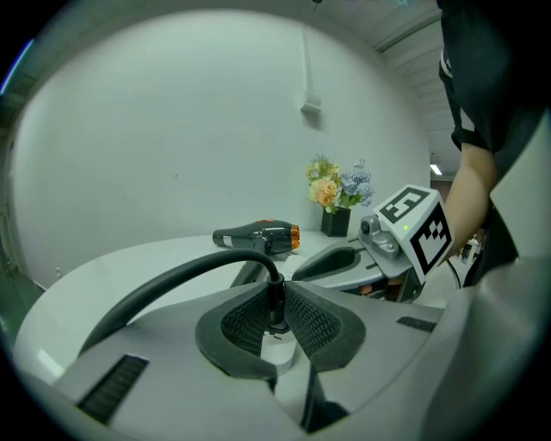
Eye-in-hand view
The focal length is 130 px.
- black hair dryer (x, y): 258,235
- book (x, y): not in view
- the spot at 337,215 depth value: 19.8 inches
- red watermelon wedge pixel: not visible
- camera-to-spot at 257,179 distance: 20.1 inches
